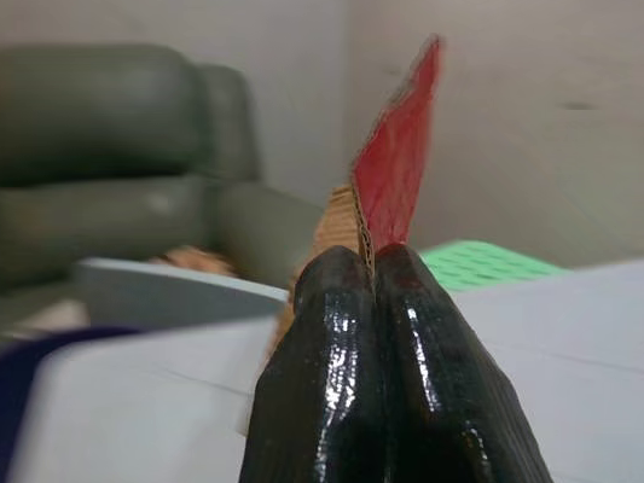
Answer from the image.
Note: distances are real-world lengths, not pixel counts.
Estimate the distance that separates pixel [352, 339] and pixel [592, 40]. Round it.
37 in
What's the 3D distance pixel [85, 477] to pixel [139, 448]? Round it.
1 in
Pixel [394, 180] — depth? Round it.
5 in
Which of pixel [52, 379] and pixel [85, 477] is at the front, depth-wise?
pixel [85, 477]
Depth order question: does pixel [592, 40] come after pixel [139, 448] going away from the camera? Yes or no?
yes
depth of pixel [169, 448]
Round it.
9 in
